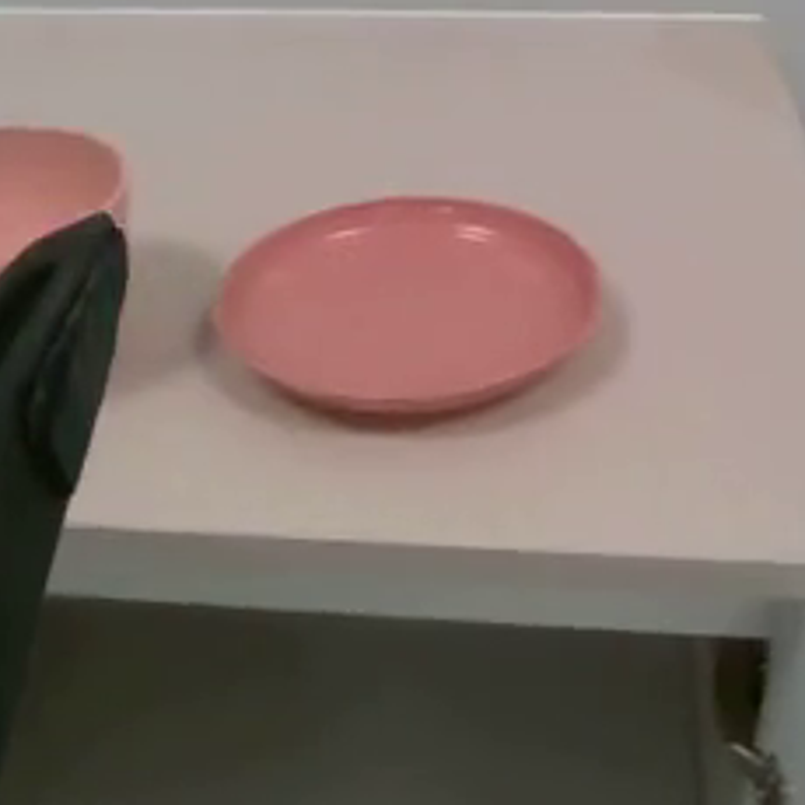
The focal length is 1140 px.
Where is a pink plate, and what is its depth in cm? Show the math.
Location: (407, 302)
Endpoints: (218, 308), (596, 308)
Span in the image = 596 - 218 = 378 px
True span ≈ 16.4 cm
Depth = focal length * true span / span in the image = 1140 * 16.4 / 378 = 49.5 cm
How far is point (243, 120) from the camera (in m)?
0.71
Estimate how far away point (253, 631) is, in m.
0.79
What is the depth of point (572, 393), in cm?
46.0
